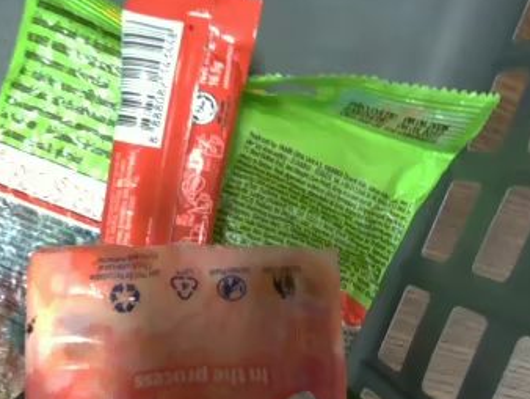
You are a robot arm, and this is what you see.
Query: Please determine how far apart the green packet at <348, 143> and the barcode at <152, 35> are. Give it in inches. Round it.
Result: ~3 inches
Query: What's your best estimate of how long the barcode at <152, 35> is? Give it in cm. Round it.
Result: ~3 centimetres
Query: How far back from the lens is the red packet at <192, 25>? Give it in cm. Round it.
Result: ~13 centimetres
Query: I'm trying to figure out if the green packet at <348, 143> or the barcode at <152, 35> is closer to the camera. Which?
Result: the barcode
